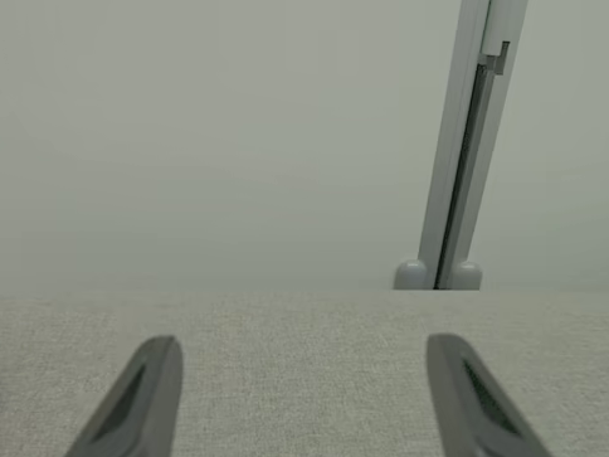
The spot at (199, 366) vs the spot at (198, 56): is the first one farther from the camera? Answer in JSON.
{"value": false}

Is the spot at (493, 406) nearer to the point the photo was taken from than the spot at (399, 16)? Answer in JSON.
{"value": true}

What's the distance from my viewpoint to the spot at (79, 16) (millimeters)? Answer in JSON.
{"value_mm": 652}

